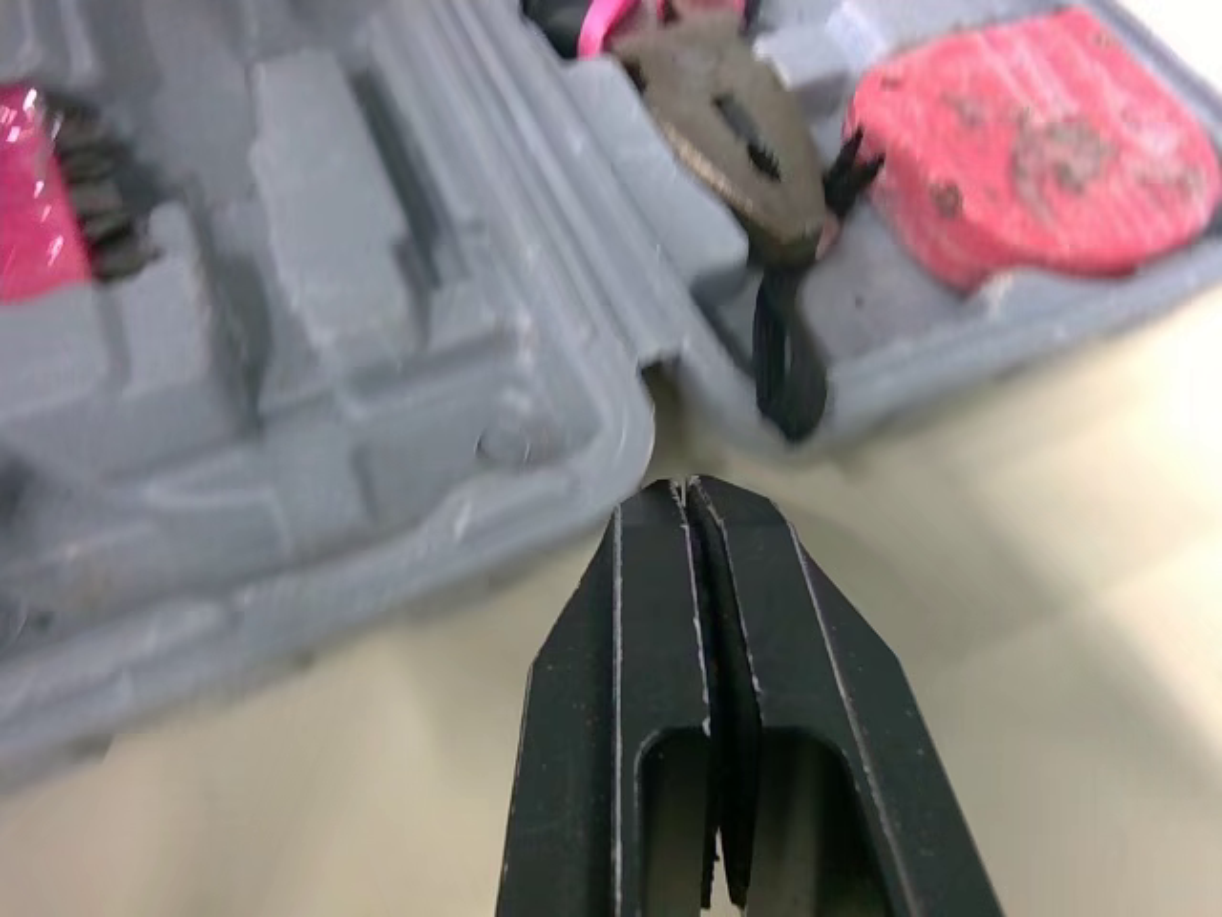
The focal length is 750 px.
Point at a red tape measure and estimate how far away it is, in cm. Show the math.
Position in the image: (1032, 125)
Endpoints: (888, 215), (1175, 96)
Size in pixels = √((1175 − 888)² + (215 − 96)²) = 311 px
Actual size ≈ 5.2 cm
Depth = focal length × actual size ÷ size in pixels = 750 × 5.2 ÷ 311 = 12.5 cm
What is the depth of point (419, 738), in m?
0.10
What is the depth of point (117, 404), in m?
0.09
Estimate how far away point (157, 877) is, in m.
0.09
